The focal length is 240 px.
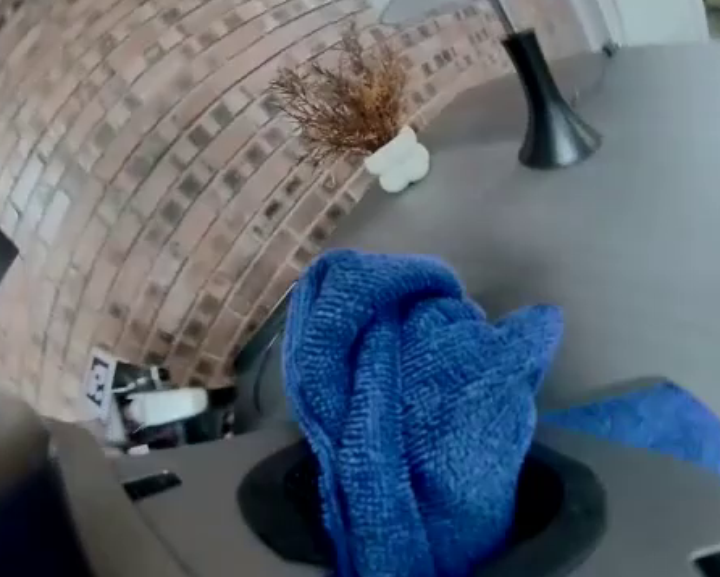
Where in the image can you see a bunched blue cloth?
(399, 380)

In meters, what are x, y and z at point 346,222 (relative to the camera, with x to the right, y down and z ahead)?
(-0.032, -0.142, 0.522)

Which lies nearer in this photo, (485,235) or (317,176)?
(485,235)

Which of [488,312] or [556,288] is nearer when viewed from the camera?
[556,288]

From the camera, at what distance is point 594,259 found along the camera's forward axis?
0.383ft

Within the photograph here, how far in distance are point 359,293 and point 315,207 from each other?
0.61 meters

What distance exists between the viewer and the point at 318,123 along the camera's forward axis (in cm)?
34.2

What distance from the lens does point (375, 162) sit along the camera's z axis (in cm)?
37.0

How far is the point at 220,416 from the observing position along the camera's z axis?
261mm

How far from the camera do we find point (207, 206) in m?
0.52

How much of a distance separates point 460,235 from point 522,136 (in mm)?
191

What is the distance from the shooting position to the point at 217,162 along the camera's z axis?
50.1 centimetres

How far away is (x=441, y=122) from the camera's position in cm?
51.7

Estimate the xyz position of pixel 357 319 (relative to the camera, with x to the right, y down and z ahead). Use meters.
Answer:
(-0.001, 0.008, 0.066)

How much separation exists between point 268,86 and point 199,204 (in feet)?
1.05

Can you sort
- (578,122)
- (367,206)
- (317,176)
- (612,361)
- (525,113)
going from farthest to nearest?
(317,176) > (367,206) > (525,113) > (578,122) > (612,361)

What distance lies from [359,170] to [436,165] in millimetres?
324

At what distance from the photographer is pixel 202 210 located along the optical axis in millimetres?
516
